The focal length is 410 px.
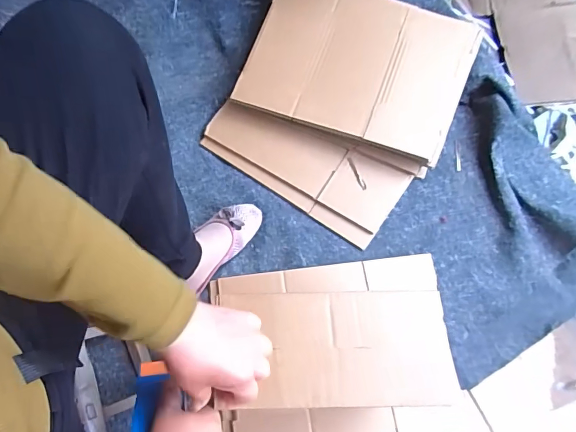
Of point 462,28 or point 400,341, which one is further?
point 462,28

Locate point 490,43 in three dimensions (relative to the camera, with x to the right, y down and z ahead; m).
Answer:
(0.421, -0.357, 0.975)

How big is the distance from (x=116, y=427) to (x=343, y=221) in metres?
0.546

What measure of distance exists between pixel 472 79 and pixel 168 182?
2.183 ft

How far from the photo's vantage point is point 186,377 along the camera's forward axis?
0.347 metres

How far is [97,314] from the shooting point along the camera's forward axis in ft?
1.024

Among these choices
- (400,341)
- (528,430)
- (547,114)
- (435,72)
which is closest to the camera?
(400,341)

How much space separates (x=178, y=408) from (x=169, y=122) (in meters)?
0.592

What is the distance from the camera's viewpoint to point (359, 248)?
0.780 metres

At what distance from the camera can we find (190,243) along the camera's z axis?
2.026 feet

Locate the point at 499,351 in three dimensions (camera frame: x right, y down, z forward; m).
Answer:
(0.365, 0.241, 0.737)

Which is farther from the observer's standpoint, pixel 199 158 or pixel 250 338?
pixel 199 158

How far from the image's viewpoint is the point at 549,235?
0.812 m

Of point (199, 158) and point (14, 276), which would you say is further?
point (199, 158)

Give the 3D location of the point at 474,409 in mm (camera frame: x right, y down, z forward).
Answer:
(311, 328, 694)

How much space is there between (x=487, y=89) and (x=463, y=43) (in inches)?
3.95

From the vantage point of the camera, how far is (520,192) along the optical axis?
82.4 cm

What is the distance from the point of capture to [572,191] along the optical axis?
0.841 metres

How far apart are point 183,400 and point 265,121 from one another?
55.6cm

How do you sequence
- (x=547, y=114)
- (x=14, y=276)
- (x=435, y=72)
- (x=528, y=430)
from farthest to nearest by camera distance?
(x=547, y=114)
(x=435, y=72)
(x=528, y=430)
(x=14, y=276)

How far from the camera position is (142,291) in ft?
1.010

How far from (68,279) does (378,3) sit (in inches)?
31.99

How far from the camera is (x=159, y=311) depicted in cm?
31.1
